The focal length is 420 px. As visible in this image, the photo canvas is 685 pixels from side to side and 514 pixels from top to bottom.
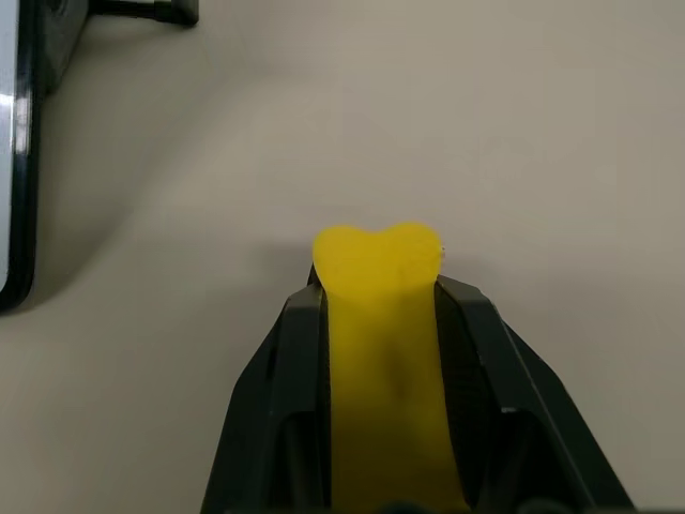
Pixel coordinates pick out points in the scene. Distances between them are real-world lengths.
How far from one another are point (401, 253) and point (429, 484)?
4.7cm

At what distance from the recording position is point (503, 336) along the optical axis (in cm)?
7.1

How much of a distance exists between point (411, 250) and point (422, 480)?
47 millimetres

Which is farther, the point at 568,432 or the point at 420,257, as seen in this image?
the point at 420,257

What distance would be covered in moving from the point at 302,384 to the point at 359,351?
0.025 metres

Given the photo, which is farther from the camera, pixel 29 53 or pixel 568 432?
pixel 29 53

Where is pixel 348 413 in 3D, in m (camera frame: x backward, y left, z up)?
(-0.080, -0.002, -0.030)

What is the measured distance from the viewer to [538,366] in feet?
0.221

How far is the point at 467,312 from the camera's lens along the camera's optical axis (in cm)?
7.6

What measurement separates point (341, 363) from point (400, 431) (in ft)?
0.056

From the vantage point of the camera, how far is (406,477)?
0.074 m

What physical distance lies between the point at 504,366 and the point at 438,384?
0.069ft

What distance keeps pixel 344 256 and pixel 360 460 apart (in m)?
0.042

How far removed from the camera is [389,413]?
81 mm

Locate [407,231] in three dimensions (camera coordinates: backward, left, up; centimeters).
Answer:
(-9.8, -1.6, 0.6)

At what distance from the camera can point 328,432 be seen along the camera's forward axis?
0.068 meters

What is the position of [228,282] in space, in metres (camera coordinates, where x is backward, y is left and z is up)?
(-0.109, 0.028, -0.007)

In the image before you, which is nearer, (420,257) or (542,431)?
(542,431)

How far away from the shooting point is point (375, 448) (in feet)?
0.253

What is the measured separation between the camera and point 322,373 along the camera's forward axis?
0.070 meters

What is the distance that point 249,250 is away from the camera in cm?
11.4
